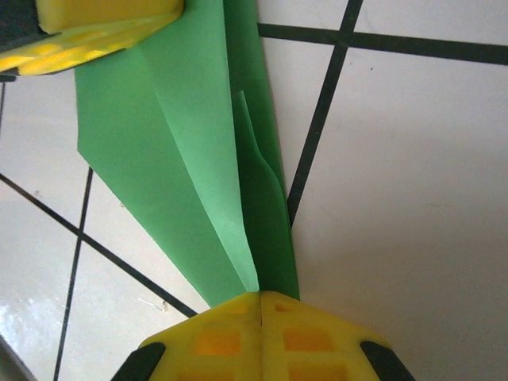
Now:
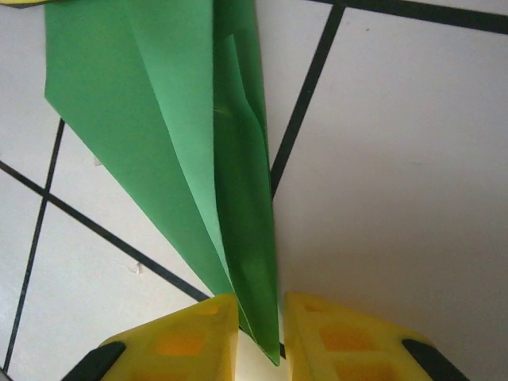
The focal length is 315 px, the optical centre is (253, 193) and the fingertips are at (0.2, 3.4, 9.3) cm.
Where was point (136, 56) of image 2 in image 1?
[159, 113]
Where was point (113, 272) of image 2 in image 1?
[141, 309]
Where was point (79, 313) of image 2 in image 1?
[113, 346]
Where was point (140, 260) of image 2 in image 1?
[165, 299]
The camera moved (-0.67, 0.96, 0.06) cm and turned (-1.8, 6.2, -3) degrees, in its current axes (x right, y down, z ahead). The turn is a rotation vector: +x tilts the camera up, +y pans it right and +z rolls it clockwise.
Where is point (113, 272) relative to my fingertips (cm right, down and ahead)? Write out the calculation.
In image 1: (141, 309)
Lens distortion: small
Without the rotation = (141, 309) rotated by (1.8, -6.2, 3) degrees = (96, 296)
Parallax in y = 296 - 272 = 24 px
Pixels from centre = 296 - 193 = 103 px
Depth = (focal length * move down - pixels from centre * move ahead) / parallax = (315 * 0.96 - 103 * 0.06) / 24 = (302.4 - 6.18) / 24 = 296.22 / 24 = 12.3 cm
Right of the camera = (x - centre x) * depth / focal length = (113 - 253) * 12.3 / 315 = -5.5 cm
Down from the camera = (y - centre y) * depth / focal length = (272 - 193) * 12.3 / 315 = 3.1 cm
Offset = (right, down, depth) - fingertips = (-5.5, 3.1, 12.3) - (0.2, 3.4, 9.3) = (-5.7, -0.3, 3.0) cm
Is that point where the fingertips would close? no
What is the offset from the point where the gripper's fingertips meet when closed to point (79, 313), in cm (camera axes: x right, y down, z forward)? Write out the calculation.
In image 1: (113, 346)
Lens distortion: small
Without the rotation = (113, 346) rotated by (1.8, -6.2, 3) degrees = (64, 334)
Parallax in y = 334 - 313 = 21 px
Pixels from centre = 334 - 193 = 141 px
Depth = (focal length * move down - pixels from centre * move ahead) / parallax = (315 * 0.96 - 141 * 0.06) / 21 = (302.4 - 8.46) / 21 = 293.94 / 21 = 14.0 cm
Right of the camera = (x - centre x) * depth / focal length = (79 - 253) * 14.0 / 315 = -7.7 cm
Down from the camera = (y - centre y) * depth / focal length = (313 - 193) * 14.0 / 315 = 5.3 cm
Offset = (right, down, depth) - fingertips = (-7.7, 5.3, 14.0) - (0.2, 3.4, 9.3) = (-7.9, 1.9, 4.7) cm
Is that point where the fingertips would close? no
